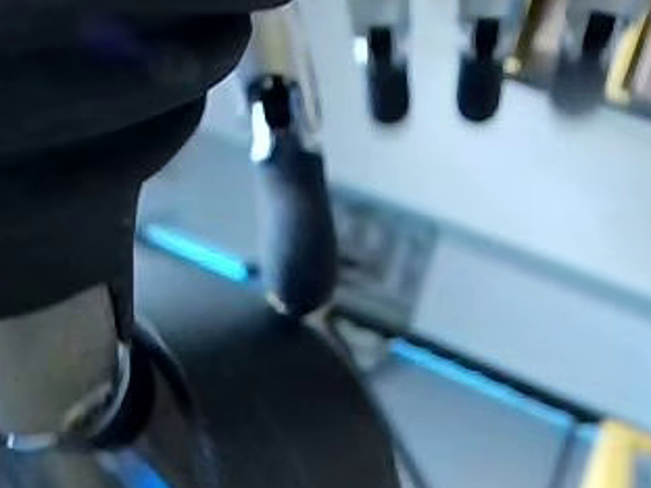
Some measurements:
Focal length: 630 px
**Using depth, how far is point (157, 153) from point (99, 297)? Tell me briefly.**
Between point (157, 153) and point (99, 297), the distance is 3 cm.

**Using depth, how far is point (512, 30) from point (197, 391)? Tell me briefly.**
Between point (512, 30) and point (197, 391), the distance is 12 cm.

**Using depth, how far is point (155, 44) from point (631, 11)? Tell me briefly.**
Between point (155, 44) and point (631, 11), the distance is 10 cm.

**Tell me whether point (512, 30) is closer to the camera than point (157, 153).**
no

**What depth does the camera see point (614, 1) at? Tell me briefly.**
Measured from the camera, point (614, 1) is 11 cm away.

**What distance is point (155, 44) from the camera at? Tell me briefly.**
The range from the camera to point (155, 44) is 6 cm.

**Please determine whether point (631, 11) is closer to the camera than point (197, 391).**
yes

